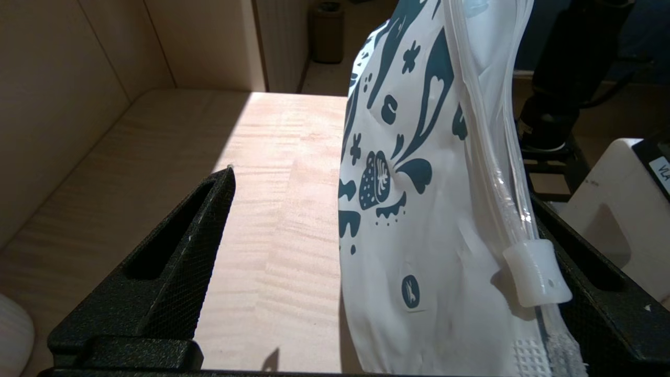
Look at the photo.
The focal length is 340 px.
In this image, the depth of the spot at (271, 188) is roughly 0.338 m.
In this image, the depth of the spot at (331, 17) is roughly 1.818 m.
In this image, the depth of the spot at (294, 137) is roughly 0.394 m.
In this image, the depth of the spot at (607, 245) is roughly 0.346 m.
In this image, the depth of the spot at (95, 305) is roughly 0.068 m.
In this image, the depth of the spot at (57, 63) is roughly 0.334 m.
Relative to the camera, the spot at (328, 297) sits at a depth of 0.260 m.
